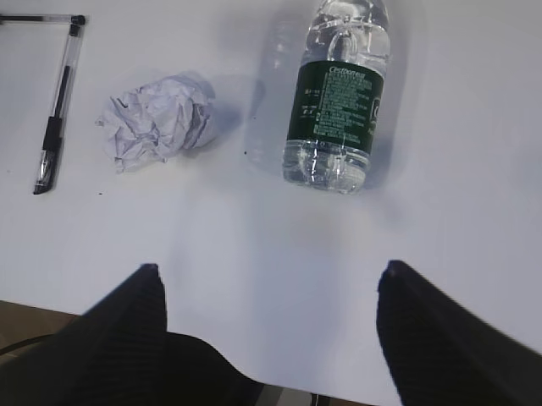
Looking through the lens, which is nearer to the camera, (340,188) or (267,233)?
(340,188)

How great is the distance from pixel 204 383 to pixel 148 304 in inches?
10.30

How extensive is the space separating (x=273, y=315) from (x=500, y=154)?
206 mm

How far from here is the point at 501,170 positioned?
0.302m

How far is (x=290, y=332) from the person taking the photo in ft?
1.049

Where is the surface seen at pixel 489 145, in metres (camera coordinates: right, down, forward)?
(0.158, -0.030, 0.305)

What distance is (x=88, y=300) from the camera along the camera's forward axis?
350 mm

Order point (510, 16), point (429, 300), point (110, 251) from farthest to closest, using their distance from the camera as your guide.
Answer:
1. point (110, 251)
2. point (510, 16)
3. point (429, 300)

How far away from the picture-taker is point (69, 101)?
36.6cm

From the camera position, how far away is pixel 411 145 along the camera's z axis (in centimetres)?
31.4

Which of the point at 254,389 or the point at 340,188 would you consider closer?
the point at 340,188

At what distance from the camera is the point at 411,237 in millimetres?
309

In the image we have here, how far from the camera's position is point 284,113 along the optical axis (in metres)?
0.333

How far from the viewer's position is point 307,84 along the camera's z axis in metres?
0.279

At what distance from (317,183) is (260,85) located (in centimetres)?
11.1

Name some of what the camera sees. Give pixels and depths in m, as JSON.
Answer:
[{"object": "bottle", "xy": [339, 101], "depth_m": 0.268}, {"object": "paper", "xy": [157, 123], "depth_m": 0.289}]

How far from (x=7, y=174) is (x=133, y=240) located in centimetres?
13.4

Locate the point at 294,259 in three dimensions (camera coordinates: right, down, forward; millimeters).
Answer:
(17, 57, 323)
